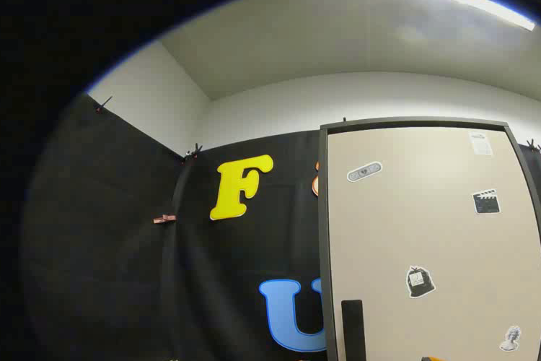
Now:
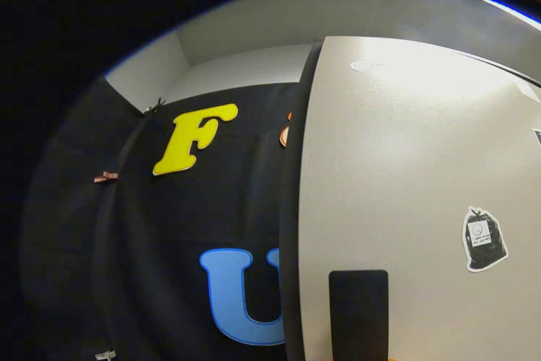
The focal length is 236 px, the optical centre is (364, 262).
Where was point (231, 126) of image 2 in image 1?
[270, 177]
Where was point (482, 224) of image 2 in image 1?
[418, 274]
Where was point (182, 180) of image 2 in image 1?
[236, 223]
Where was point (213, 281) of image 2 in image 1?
[270, 304]
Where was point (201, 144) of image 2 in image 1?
[248, 194]
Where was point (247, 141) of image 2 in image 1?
[285, 190]
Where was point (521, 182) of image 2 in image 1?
[457, 241]
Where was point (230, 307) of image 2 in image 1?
[284, 323]
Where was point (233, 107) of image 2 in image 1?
[268, 158]
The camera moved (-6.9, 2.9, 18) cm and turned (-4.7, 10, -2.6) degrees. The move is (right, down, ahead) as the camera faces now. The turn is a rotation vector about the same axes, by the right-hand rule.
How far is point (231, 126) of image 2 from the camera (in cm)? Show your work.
In image 1: (270, 177)
Lens distortion: too large to triangulate
Estimated depth ≈ 52.4 cm
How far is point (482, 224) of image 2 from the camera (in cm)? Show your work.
In image 1: (418, 274)
Lens distortion: too large to triangulate
Estimated depth ≈ 17.5 cm
